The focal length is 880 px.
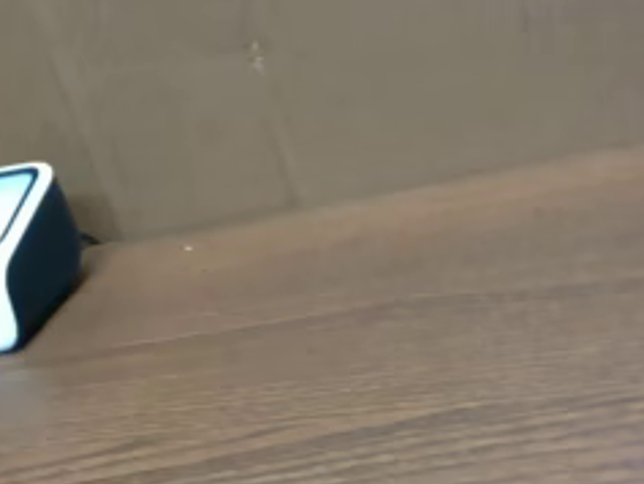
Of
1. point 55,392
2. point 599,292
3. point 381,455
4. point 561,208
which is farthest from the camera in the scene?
point 561,208

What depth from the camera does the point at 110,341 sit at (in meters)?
0.549

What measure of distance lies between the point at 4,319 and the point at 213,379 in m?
0.168

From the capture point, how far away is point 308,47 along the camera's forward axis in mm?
605

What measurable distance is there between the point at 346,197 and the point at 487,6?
0.163m

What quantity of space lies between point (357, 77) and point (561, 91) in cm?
13.2

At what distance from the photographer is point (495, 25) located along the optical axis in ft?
1.909

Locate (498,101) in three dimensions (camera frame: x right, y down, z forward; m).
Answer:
(0.115, -0.092, 0.605)

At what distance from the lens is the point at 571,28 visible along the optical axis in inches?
22.71

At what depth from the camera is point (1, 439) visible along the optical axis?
1.565 ft

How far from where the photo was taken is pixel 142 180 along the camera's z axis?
67.3cm

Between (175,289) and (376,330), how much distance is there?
6.62 inches

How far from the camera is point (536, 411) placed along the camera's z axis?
1.283ft

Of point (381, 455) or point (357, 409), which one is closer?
point (381, 455)

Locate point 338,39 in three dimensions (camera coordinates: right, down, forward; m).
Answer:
(0.009, -0.135, 0.600)

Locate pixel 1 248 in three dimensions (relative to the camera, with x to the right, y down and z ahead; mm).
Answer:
(-210, 4, 557)

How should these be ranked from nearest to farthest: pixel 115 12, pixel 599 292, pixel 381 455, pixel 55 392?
pixel 381 455, pixel 599 292, pixel 55 392, pixel 115 12

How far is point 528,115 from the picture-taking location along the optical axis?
607 mm

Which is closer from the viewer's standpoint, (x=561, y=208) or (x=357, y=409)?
(x=357, y=409)

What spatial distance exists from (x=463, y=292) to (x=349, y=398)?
0.100 metres

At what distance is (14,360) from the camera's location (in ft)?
1.834

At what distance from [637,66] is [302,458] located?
0.344 m

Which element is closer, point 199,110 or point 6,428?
point 6,428
